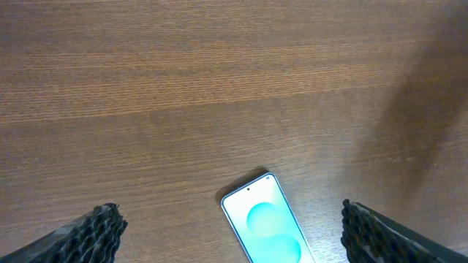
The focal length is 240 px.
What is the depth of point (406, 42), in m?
0.325
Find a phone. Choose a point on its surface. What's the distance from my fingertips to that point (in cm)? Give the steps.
Where the fingertips would meet: at (232, 215), depth ~ 9.5 cm
Phone: at (256, 205), depth ~ 27.1 cm
Forward = object depth - fingertip depth = 27.1 - 9.5 = 17.6 cm
Right of the fingertips ~ 2.6 cm
Down from the fingertips ~ 5.0 cm
Straight-line distance = sqrt(forward**2 + right**2 + down**2) = sqrt(17.6**2 + 2.6**2 + 5.0**2) = 18.5 cm
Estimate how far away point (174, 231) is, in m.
0.261
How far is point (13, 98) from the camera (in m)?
0.228
